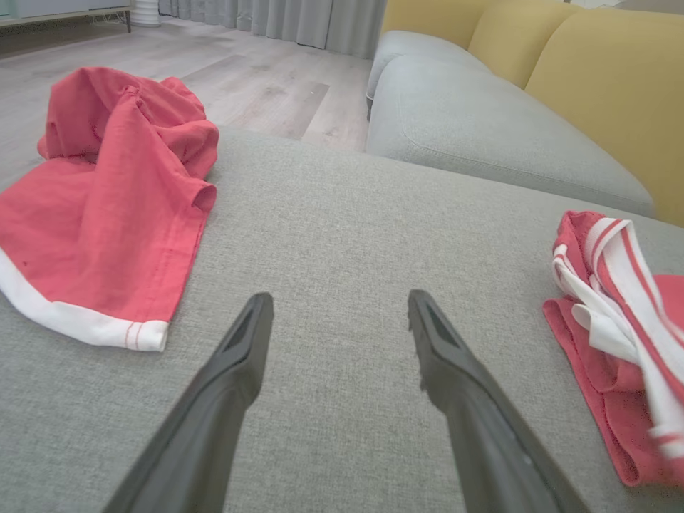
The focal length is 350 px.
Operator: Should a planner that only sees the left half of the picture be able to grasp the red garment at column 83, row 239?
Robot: yes
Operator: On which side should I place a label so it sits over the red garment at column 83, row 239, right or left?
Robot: left
